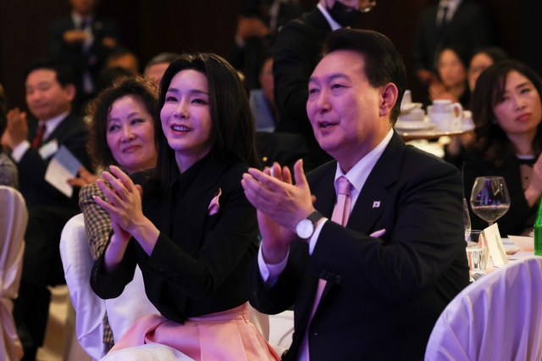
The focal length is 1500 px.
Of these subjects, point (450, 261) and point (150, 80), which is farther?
point (150, 80)

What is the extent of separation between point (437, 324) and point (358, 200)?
513 mm

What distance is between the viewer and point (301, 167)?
286cm

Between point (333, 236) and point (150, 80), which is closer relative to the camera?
point (333, 236)

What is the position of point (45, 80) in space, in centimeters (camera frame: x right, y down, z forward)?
(-142, -62, 940)

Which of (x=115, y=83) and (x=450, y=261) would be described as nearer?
(x=450, y=261)

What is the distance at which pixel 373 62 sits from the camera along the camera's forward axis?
128 inches

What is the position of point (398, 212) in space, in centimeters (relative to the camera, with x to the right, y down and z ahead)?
(26, 7, 311)

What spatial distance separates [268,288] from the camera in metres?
3.24

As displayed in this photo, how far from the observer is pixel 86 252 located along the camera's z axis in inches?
186

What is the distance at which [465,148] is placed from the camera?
679cm

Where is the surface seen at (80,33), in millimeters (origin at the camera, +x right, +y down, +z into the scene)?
(-1714, -1325, 13500)

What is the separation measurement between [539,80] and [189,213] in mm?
2899

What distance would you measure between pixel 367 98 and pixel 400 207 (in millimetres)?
263

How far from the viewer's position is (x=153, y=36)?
58.0 ft

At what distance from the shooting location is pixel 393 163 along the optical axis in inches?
127

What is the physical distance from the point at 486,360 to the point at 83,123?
21.1 feet

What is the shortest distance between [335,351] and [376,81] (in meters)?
0.59

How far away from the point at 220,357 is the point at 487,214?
1.64 meters

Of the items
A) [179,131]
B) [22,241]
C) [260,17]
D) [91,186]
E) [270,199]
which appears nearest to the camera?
[270,199]

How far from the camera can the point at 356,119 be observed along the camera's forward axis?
10.4ft

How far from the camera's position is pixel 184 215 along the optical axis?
381cm

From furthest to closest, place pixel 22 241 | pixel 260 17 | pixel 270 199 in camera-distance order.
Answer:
pixel 260 17
pixel 22 241
pixel 270 199
